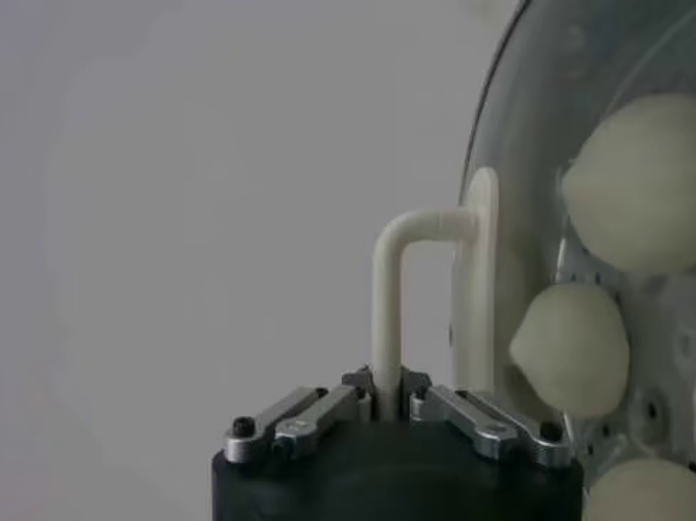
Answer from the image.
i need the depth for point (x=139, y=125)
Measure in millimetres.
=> 550 millimetres
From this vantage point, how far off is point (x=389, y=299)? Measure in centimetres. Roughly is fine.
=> 23 centimetres
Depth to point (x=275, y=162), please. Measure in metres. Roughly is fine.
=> 0.55 metres
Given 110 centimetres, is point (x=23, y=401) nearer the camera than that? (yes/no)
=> yes
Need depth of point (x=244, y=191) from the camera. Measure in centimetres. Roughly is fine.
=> 55 centimetres
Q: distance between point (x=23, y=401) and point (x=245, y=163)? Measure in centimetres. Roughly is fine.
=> 37 centimetres
